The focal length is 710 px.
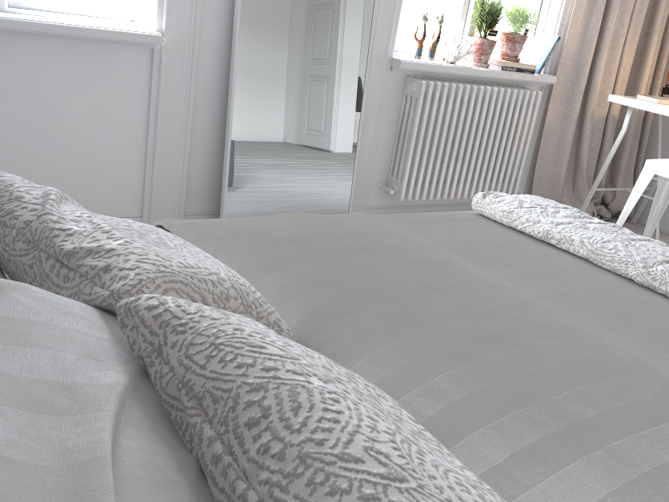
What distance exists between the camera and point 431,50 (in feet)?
11.3

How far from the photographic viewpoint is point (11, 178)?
1082 millimetres

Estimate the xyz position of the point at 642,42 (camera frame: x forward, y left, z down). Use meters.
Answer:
(4.10, -1.79, -1.21)

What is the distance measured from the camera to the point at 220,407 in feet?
2.03

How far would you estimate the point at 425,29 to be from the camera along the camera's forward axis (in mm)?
3402

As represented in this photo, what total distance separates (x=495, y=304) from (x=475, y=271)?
0.19 meters

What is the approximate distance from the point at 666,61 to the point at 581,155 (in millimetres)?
861

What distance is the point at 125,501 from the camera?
57 centimetres

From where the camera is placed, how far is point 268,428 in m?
0.58

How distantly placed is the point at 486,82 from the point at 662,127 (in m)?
1.34

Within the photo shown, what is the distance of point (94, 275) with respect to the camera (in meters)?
0.86

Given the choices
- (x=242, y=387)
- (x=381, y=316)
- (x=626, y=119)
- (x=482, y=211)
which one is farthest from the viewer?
(x=626, y=119)

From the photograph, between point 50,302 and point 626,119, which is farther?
point 626,119

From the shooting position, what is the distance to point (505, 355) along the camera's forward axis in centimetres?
104

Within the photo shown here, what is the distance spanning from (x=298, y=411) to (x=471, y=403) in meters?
0.41

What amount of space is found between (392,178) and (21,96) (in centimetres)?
176

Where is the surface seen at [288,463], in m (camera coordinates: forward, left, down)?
(0.55, 0.04, 0.16)

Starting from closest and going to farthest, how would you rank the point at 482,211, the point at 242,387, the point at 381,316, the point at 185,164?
the point at 242,387 → the point at 381,316 → the point at 482,211 → the point at 185,164

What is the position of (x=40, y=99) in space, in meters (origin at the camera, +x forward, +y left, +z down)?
(2.62, 1.08, -0.56)

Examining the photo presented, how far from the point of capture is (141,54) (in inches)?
108

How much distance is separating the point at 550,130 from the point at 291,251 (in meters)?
3.03

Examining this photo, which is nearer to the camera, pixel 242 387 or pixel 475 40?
pixel 242 387
